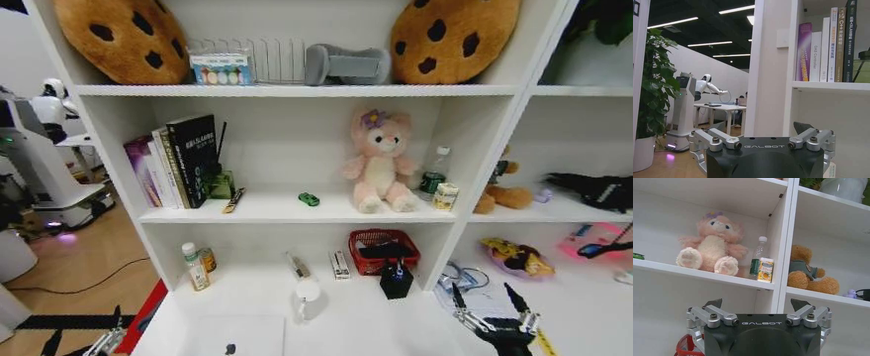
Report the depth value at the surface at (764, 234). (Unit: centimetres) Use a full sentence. The camera is separated from the surface at (764, 234) by 70.0 centimeters.
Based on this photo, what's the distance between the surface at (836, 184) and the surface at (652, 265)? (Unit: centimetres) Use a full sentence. The estimated distance from the surface at (652, 265) to the surface at (836, 184) is 69.9 centimeters.
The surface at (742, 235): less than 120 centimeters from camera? Yes.
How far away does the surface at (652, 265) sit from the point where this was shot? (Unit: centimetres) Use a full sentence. In camera coordinates, the surface at (652, 265) has a depth of 38.1 centimeters.
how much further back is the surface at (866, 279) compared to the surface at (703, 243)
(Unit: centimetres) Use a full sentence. The surface at (866, 279) is farther from the camera than the surface at (703, 243) by 23.5 centimeters.
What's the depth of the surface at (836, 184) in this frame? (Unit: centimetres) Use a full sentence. The distance from the camera to the surface at (836, 184) is 56.1 centimeters.
